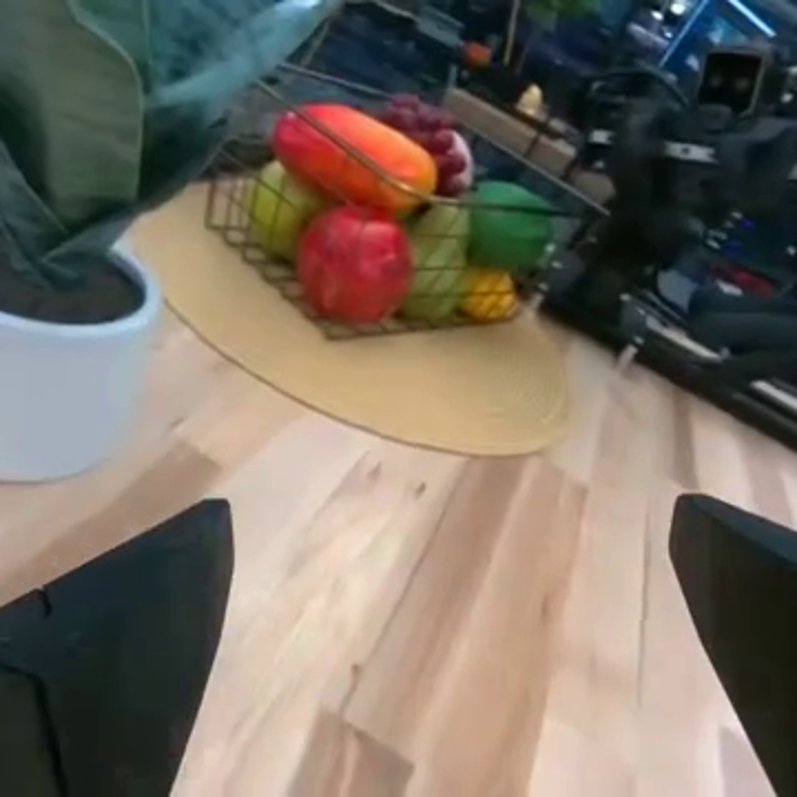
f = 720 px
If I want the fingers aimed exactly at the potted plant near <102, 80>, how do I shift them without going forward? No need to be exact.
10 cm to the left and 8 cm up

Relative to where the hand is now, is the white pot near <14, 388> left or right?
Left

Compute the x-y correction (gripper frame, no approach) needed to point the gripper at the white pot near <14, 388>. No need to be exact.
15 cm to the left and 3 cm down

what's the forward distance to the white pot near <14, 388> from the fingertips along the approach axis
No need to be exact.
About 15 cm

